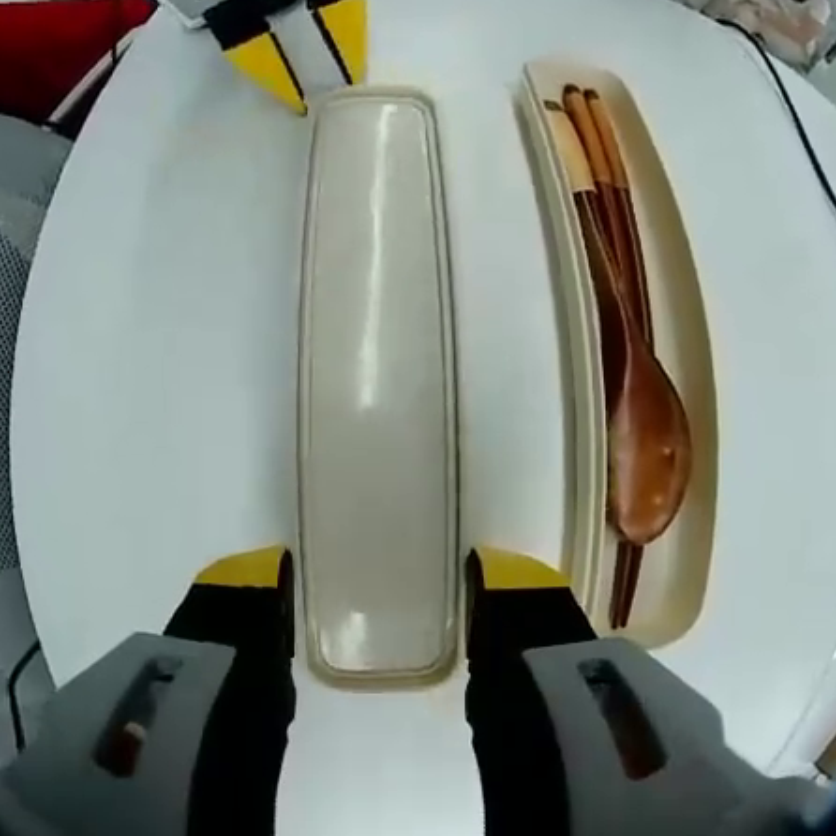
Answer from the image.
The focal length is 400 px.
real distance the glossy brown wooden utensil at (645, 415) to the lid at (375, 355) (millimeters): 91
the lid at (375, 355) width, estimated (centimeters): 5.0
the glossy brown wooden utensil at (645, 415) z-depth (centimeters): 10.4
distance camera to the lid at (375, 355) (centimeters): 12.9
